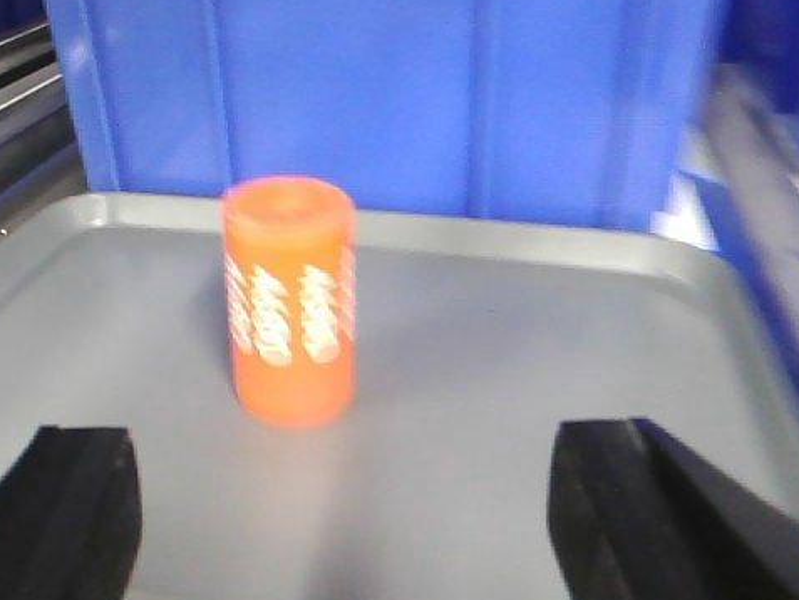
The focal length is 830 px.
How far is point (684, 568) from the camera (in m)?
0.08
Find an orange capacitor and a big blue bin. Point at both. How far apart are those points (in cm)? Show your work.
Orange capacitor: pixel (292, 302), depth ≈ 29.1 cm
Big blue bin: pixel (468, 61), depth ≈ 40.4 cm
Offset in the image plane ≈ 13.7 cm
Depth offset = 40.4 − 29.1 = 11.3 cm
Distance = √(offset in the image plane² + depth offset²) = √(13.7² + 11.3²) = 17.8 cm
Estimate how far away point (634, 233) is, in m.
0.42
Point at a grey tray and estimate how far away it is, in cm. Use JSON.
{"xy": [602, 329], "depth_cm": 36.6}
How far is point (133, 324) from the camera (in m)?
0.38
